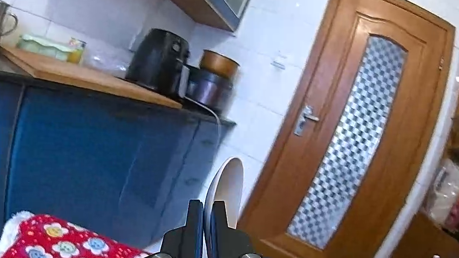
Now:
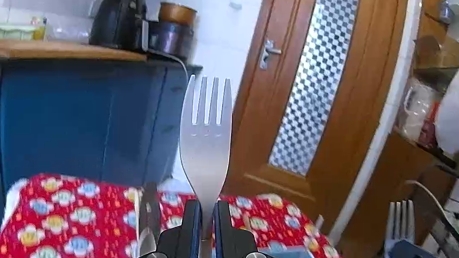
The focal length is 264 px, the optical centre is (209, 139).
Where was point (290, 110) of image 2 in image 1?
[318, 180]
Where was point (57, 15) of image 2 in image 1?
[97, 41]
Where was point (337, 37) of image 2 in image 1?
[375, 110]
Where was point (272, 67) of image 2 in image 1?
[307, 134]
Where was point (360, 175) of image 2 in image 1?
[378, 254]
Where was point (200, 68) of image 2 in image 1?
[234, 124]
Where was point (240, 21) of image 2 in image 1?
[281, 81]
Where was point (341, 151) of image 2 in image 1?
[363, 228]
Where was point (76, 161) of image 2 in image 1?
[89, 200]
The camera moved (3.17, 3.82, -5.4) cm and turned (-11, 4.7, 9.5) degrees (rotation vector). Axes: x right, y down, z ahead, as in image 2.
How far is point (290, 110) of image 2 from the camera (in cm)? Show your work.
In image 1: (318, 180)
Lens distortion: too large to triangulate
Depth by eye ≈ 150.9 cm
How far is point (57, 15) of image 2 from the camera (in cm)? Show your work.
In image 1: (97, 41)
Lens distortion: too large to triangulate
Depth by eye ≈ 101.8 cm
